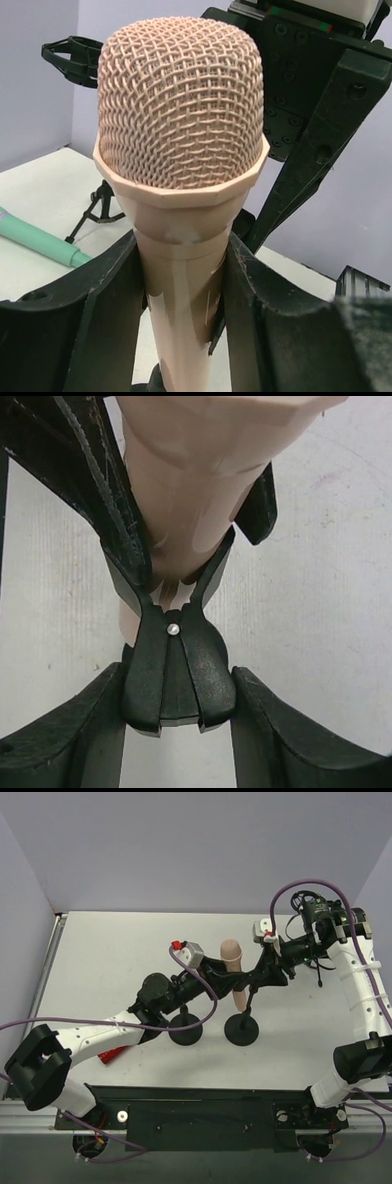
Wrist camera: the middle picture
Determine how far the end effector tips are from the pink handle at (189, 488). Use m.
0.075 m
